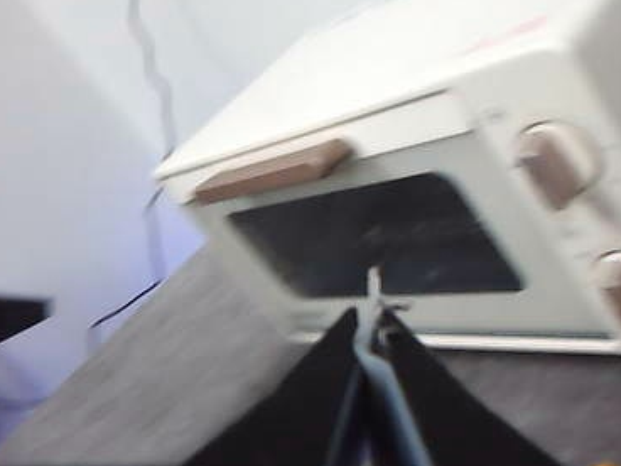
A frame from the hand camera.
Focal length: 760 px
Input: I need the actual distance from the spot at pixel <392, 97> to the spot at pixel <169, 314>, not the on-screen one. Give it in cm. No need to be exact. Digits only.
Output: 63
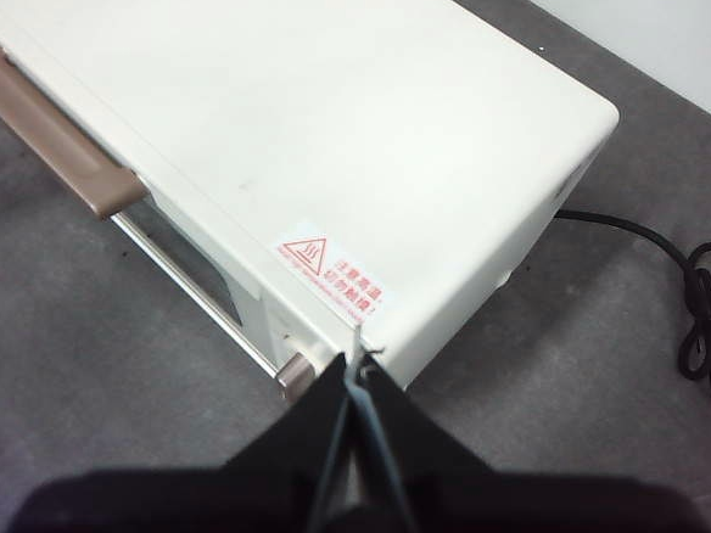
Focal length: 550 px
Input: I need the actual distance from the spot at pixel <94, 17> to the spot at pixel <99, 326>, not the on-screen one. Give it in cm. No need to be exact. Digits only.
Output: 23
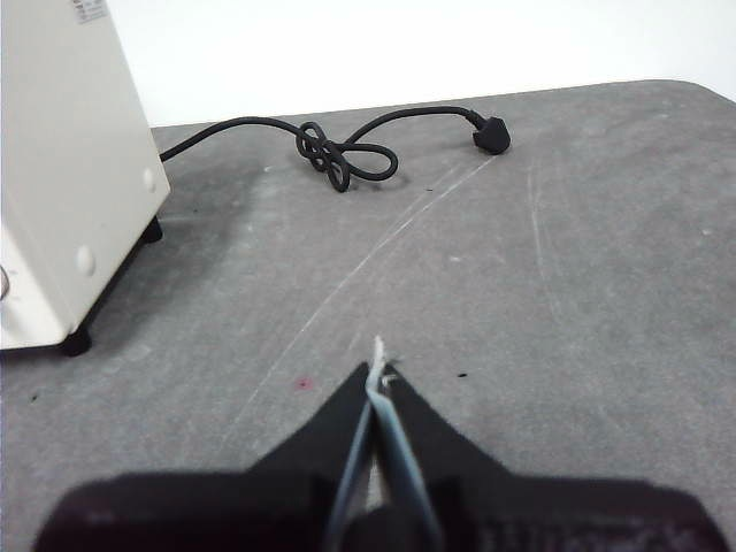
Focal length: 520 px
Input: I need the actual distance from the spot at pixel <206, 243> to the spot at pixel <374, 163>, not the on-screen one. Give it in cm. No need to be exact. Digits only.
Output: 20
